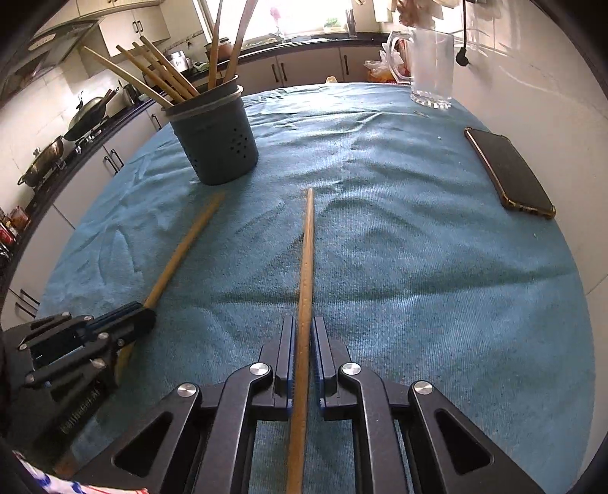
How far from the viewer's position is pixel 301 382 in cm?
11.1

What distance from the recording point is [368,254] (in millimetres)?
151

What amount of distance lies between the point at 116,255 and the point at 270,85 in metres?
1.421

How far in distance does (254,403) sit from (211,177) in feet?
0.725

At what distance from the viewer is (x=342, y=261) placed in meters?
0.151

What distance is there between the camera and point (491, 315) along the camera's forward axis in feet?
0.351

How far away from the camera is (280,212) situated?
0.187 metres

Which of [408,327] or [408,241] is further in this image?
[408,241]

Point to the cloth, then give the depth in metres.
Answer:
(418,247), 0.146 metres

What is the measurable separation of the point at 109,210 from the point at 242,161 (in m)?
0.251

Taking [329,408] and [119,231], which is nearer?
[329,408]

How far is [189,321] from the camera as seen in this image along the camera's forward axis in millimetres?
145

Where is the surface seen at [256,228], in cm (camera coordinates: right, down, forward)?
(-3.4, -2.8, 18.2)

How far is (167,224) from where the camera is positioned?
210 millimetres

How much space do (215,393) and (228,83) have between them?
0.739ft

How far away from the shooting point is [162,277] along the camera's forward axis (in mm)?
166

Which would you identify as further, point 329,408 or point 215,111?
point 215,111

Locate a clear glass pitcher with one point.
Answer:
(433,64)

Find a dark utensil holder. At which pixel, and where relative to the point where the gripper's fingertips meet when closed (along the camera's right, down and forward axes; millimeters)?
(216,144), offset (-80, -149, 62)

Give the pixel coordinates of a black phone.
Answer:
[509,175]

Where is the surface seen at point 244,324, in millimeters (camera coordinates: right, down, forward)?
(-34, 38, 138)
